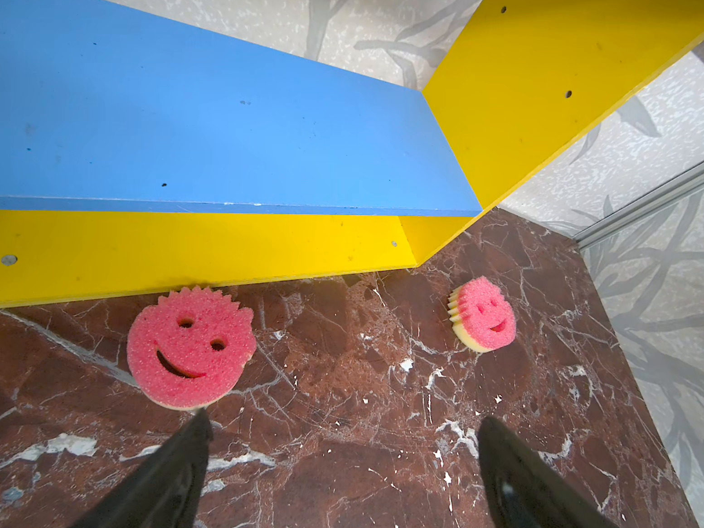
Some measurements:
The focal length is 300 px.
What depth would a depth sensor at the camera report for the spot at pixel 174,321?
About 26.7 cm from the camera.
The pink smiley sponge at 191,349 — depth?
The camera is 26.4 cm from the pink smiley sponge at 191,349.
Please give distance of the spot at pixel 188,514 from the pink smiley sponge at 191,349.
approx 20.7 cm
Which of the spot at pixel 142,255 and the spot at pixel 617,235 is at the front, depth-wise?
The spot at pixel 142,255.
Does the spot at pixel 463,364 or the spot at pixel 188,514 sit farther from the camera?
The spot at pixel 463,364 lies farther out.
